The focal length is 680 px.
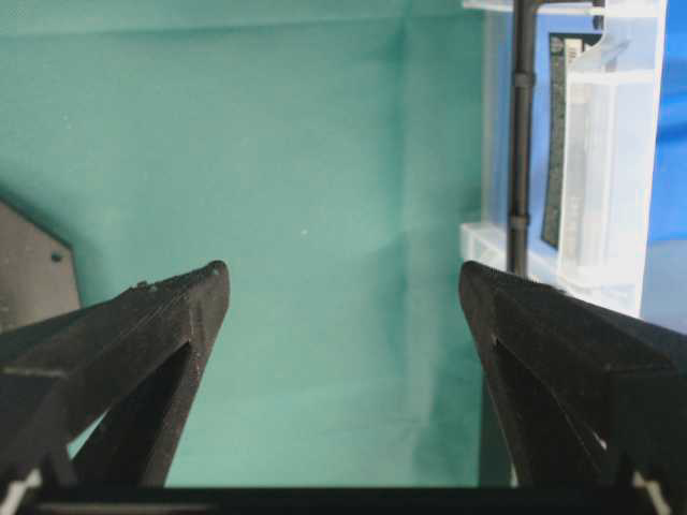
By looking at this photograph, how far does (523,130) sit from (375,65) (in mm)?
107

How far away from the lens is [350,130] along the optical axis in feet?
1.219

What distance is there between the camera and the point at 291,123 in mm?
365

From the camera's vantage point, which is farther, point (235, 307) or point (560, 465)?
point (235, 307)

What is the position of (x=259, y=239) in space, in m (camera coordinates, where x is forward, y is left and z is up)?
(0.381, 0.041, 0.007)

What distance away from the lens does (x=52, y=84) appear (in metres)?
0.338

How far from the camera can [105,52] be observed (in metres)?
0.338

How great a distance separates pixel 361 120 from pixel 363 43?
40 mm

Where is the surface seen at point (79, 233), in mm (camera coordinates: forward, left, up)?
(362, 134, 10)

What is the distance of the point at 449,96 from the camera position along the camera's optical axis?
1.234ft

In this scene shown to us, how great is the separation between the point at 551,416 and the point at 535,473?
0.013 metres

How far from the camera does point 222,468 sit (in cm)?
42.2

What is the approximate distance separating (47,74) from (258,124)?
106 mm

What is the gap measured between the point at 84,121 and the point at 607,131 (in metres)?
0.248

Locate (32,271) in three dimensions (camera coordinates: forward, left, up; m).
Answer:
(0.355, 0.156, -0.010)

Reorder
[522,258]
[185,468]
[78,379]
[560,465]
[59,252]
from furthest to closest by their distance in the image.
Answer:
[185,468]
[59,252]
[522,258]
[560,465]
[78,379]

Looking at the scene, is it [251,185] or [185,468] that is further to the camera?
[185,468]

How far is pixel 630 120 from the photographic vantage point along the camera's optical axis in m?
0.228

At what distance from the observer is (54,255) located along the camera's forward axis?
0.353 m

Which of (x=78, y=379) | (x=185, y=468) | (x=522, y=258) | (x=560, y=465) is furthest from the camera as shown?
(x=185, y=468)

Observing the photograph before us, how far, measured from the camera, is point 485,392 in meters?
0.439

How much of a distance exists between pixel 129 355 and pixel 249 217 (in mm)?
267

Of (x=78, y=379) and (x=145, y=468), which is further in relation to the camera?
(x=145, y=468)
